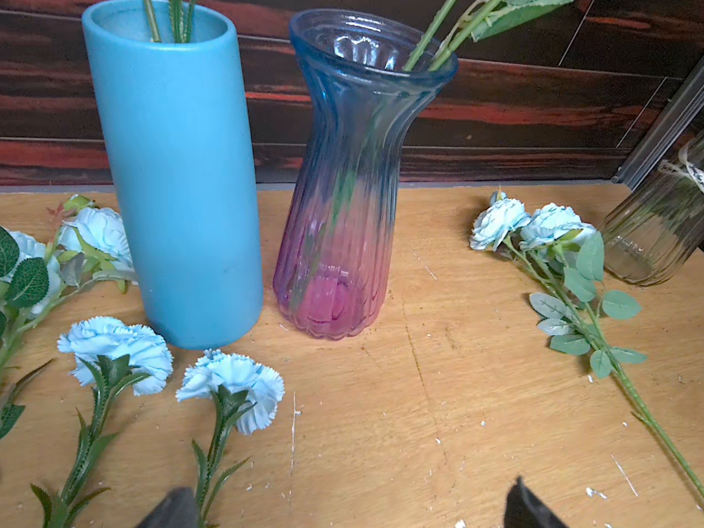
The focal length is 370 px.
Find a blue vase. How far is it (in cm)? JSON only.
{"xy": [170, 97], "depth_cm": 18.2}
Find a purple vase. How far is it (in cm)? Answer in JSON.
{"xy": [352, 221], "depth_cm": 26.1}
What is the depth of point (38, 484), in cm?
23.5
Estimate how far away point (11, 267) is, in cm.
26.0
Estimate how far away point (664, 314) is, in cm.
44.9
